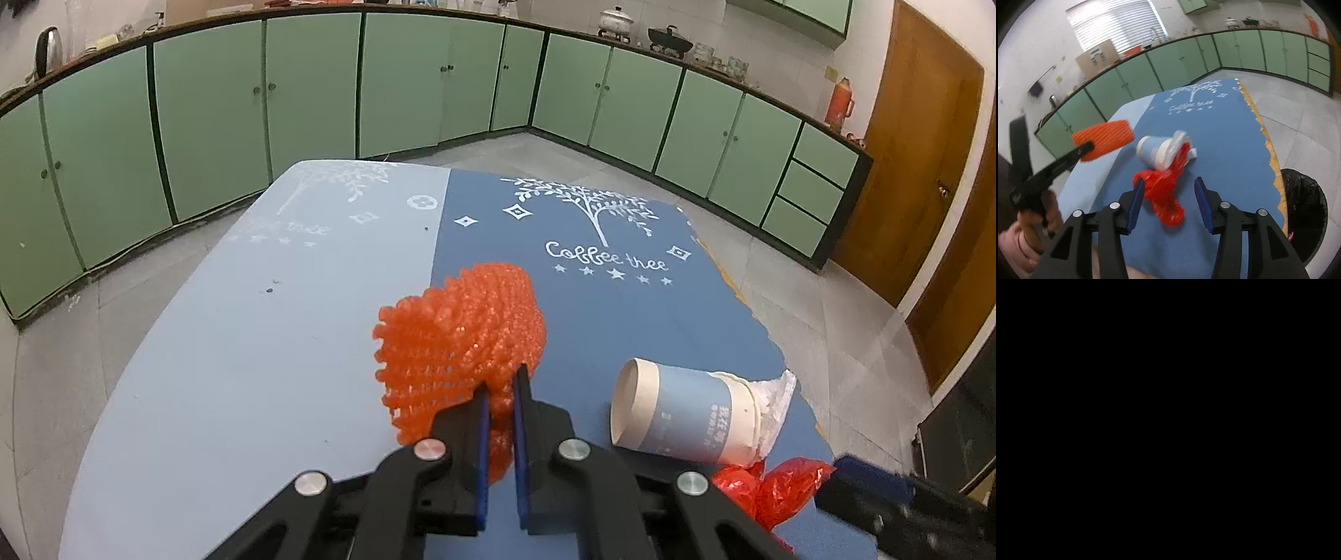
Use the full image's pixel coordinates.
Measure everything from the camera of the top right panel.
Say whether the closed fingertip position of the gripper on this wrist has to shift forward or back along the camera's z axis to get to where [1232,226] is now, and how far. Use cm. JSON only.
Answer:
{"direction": "back", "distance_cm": 7.4}

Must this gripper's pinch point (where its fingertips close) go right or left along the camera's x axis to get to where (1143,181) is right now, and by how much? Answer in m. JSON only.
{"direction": "left", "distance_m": 0.024}

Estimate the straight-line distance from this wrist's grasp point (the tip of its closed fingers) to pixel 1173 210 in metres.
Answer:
0.05

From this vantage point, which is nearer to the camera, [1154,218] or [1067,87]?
[1154,218]

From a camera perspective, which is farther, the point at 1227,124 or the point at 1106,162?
the point at 1106,162

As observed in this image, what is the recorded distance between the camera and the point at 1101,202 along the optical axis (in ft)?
0.75

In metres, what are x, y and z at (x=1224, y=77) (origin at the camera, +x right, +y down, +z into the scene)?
(0.887, -1.114, 1.786)

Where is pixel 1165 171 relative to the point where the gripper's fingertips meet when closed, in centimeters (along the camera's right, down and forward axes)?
(-0.7, -0.4, 3.6)

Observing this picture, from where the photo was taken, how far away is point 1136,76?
4.852 feet

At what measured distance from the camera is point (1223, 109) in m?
0.30

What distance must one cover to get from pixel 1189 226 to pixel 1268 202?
10.9 cm

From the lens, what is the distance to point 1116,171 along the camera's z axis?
10.90 inches

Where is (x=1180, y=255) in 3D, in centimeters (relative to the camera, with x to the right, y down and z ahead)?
(1.3, 13.4, 12.2)

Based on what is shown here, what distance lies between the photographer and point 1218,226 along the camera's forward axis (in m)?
0.06

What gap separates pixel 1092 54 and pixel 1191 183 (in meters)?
1.93

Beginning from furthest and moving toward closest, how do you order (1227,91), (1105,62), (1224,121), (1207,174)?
(1105,62) > (1227,91) > (1224,121) > (1207,174)

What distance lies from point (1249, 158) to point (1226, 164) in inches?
1.59

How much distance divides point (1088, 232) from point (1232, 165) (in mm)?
198

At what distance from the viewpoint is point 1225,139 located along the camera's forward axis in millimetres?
230

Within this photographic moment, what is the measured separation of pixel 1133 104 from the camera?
1.864 feet

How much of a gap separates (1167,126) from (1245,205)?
252mm

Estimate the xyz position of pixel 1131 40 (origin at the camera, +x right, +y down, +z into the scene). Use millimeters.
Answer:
(-638, -1774, 1603)

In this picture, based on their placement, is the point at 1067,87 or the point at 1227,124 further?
the point at 1067,87

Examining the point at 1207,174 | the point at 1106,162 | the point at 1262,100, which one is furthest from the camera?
the point at 1262,100

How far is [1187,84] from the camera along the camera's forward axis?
1.92 m

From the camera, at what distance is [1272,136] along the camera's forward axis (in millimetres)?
746
